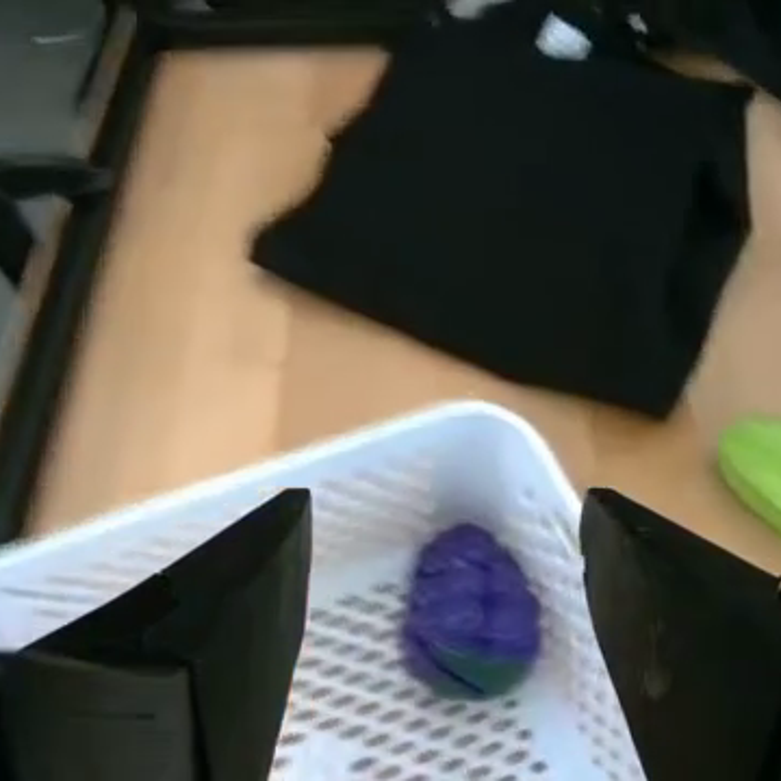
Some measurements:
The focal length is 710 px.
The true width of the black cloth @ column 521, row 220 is 0.219 meters.
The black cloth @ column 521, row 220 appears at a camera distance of 0.357 meters.
